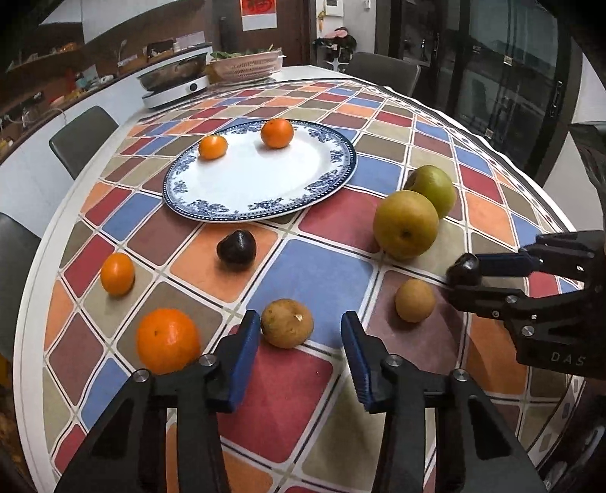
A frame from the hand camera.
I want to know how far the spot at pixel <433, 430> is from the camera. [cm] Roughly is fine.

9cm.

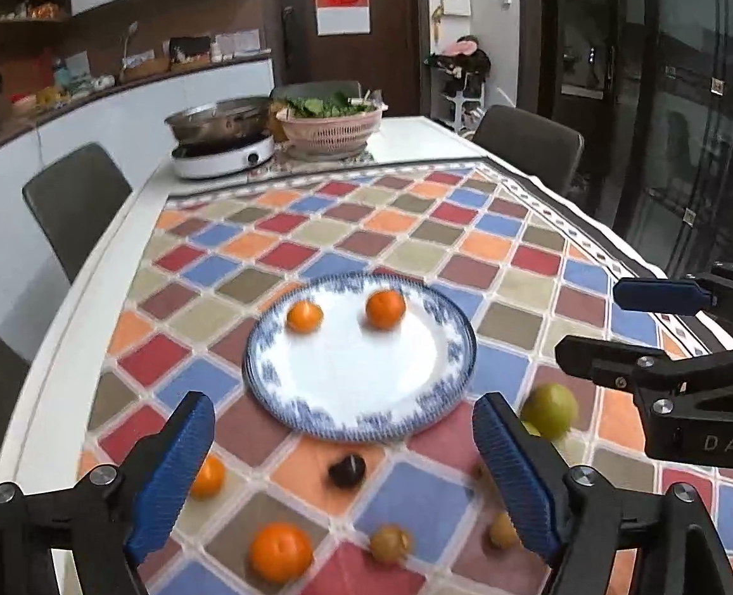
I want to know how far the spot at pixel <630, 313> is from the camera. [cm] Roughly is fine.

41cm.

